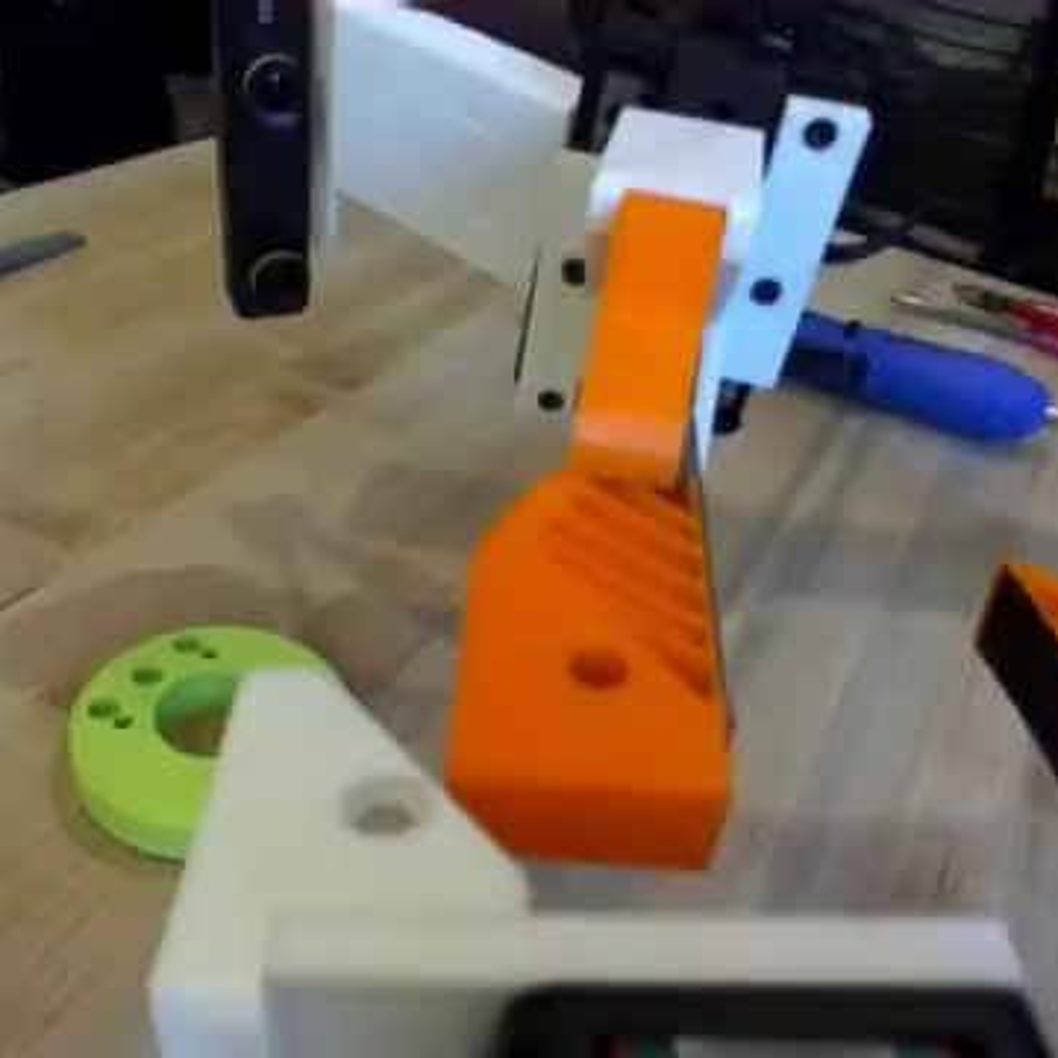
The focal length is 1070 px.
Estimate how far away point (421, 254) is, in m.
0.731
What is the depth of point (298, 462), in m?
0.503
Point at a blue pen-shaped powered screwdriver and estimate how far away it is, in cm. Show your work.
Pixel: (921, 371)
Edge pixels: (907, 418), (932, 342)
Size in pixels = √((932 − 907)² + (418 − 342)²) = 80 px
Real size ≈ 4.6 cm
Distance = focal length × real size ÷ size in pixels = 1070 × 4.6 ÷ 80 = 61.5 cm
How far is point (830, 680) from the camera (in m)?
0.438
